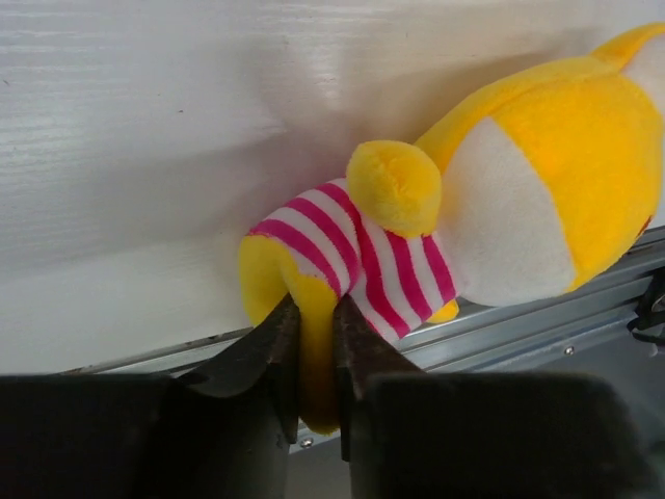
Query: I want to know how far the spot at (524, 263) is from the camera. A rough figure will do.
Result: roughly 14 centimeters
Query: Please estimate how far the spot at (136, 226) lies from the spot at (512, 151). A rough figure will do.
Result: roughly 14 centimeters
Query: What is the distance between the camera and the spot at (18, 359)? A rough figure will do.
Result: roughly 17 centimeters
Query: What is the distance between the camera and the spot at (169, 367)? A rough figure will do.
Result: roughly 21 centimeters
Query: Roughly how far is the spot at (169, 367) from the spot at (524, 263) in the actual scene? A rough figure will do.
Result: roughly 17 centimeters
Query: Is the spot at (61, 272) at less than 40 centimeters from the camera?
Result: yes
Query: Which is closer to where the photo was taken from, the spot at (136, 226) or the spot at (512, 151)?
Result: the spot at (512, 151)
